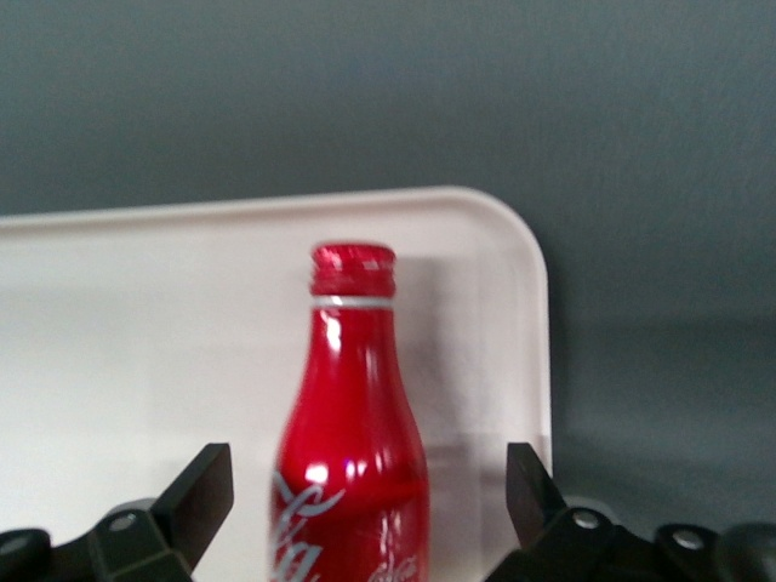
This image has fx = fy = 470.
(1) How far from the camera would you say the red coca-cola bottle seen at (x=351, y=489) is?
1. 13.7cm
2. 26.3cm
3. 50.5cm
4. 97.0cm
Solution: 1.
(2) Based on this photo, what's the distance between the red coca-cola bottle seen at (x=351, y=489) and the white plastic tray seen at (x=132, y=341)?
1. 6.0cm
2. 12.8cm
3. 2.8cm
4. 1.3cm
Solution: 2.
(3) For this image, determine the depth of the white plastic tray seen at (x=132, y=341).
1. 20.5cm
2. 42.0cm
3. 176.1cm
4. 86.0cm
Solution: 1.
